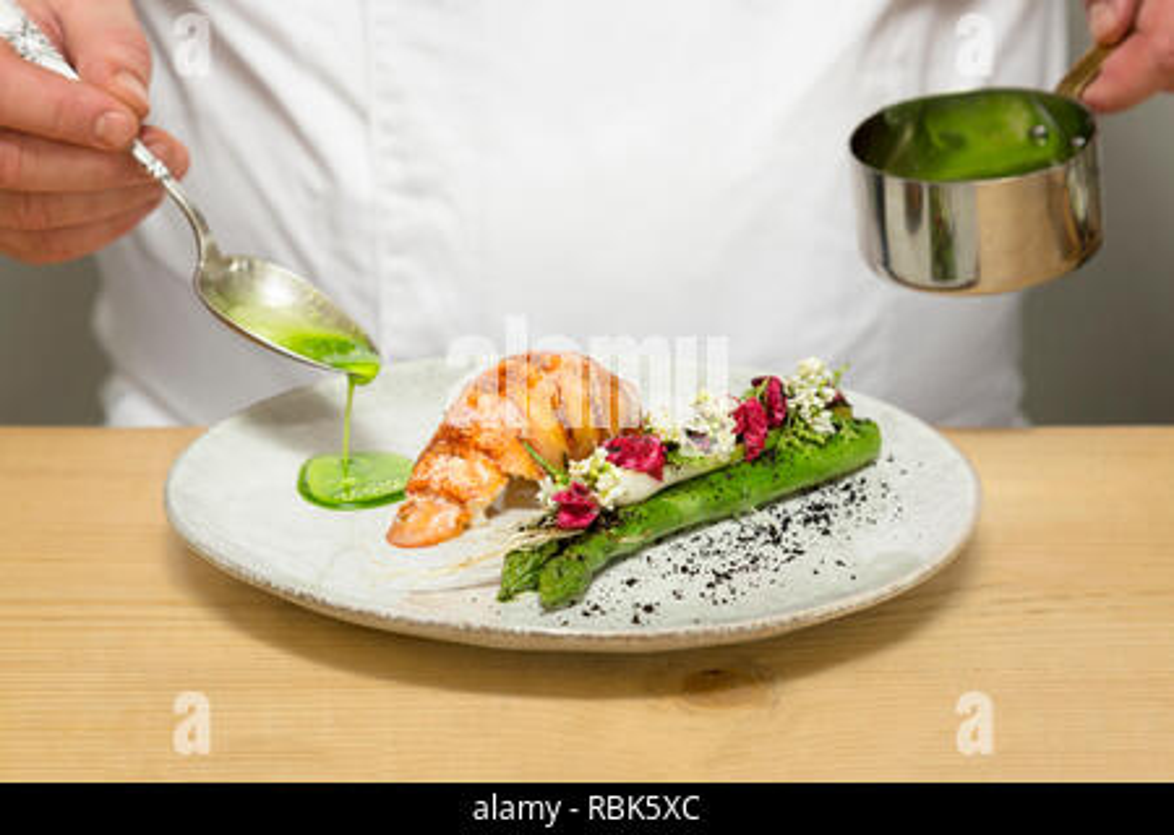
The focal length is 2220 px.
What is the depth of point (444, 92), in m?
0.893
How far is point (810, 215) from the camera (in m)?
0.925
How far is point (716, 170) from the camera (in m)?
0.906
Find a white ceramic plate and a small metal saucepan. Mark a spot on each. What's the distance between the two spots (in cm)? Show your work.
White ceramic plate: at (630, 596), depth ≈ 72.9 cm
Small metal saucepan: at (982, 186), depth ≈ 76.0 cm
Difference in the image plane ≈ 18.3 cm
Depth difference = 76.0 - 72.9 = 3.1 cm
Distance = sqrt(difference in the image plane^2 + depth difference^2) = sqrt(18.3^2 + 3.1^2) = 18.6 cm
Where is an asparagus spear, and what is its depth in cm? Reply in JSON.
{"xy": [690, 510], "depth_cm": 76.8}
